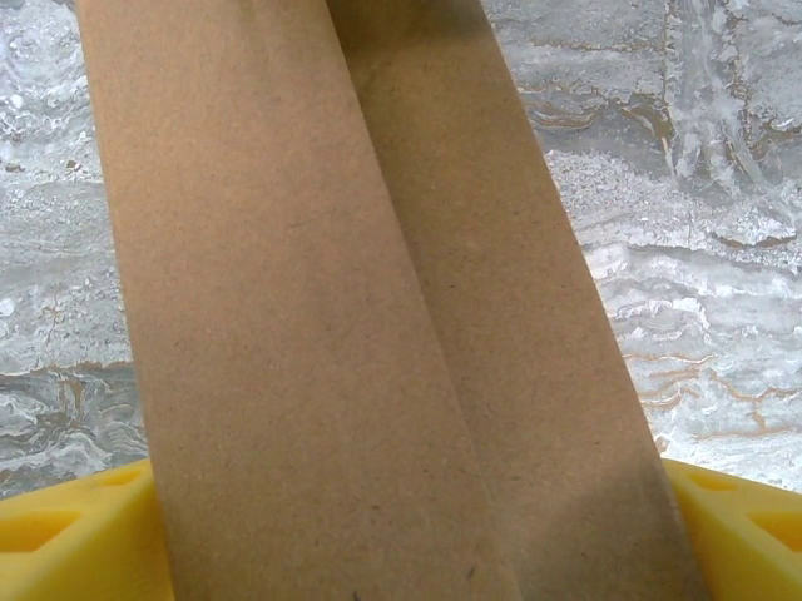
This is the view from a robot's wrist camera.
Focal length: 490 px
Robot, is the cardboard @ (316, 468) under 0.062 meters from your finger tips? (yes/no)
yes
